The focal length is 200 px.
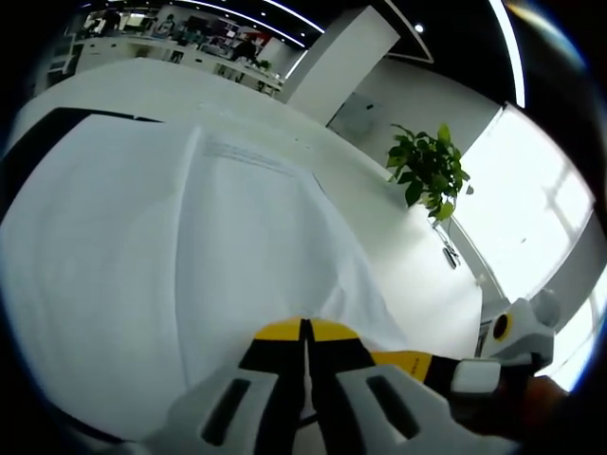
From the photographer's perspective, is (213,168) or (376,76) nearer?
(213,168)

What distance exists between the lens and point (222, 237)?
0.129 metres

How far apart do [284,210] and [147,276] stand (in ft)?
0.442

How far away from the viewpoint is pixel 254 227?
0.504 ft

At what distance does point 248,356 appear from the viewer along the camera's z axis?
0.212ft

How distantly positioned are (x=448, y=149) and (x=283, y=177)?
0.738 metres

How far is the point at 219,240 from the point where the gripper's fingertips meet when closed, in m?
0.080

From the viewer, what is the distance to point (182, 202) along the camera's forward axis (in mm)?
127

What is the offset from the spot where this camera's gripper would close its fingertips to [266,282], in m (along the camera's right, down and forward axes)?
(-0.029, -0.023, 0.010)

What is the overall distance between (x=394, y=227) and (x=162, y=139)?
1.519 feet

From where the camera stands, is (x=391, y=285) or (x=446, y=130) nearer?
(x=391, y=285)

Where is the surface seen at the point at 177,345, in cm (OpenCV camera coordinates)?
(-6.1, 5.7, 6.8)

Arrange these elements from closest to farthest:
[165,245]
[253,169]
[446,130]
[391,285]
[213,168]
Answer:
[165,245] → [213,168] → [253,169] → [391,285] → [446,130]

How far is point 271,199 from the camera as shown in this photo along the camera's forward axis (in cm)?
19.1

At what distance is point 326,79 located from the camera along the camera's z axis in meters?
2.139

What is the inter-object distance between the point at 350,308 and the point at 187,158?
20.0 centimetres

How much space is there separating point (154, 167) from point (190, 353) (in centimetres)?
14.9

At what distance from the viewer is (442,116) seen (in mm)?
1918

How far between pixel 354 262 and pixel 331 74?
2.833 metres

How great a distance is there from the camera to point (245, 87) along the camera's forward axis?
2.192 feet

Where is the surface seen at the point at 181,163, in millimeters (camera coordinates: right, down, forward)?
(-114, -59, 152)

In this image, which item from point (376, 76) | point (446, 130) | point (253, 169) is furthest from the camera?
point (376, 76)

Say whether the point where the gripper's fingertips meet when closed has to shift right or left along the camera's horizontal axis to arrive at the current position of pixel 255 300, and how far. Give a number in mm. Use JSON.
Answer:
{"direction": "left", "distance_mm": 33}

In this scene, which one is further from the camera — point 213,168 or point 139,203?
point 213,168

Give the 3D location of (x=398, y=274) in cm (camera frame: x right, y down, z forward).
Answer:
(14.5, 7.4, 28.1)

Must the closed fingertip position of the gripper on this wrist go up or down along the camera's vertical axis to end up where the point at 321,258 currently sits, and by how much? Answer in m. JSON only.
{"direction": "up", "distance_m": 0.031}

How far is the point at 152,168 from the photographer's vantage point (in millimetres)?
129
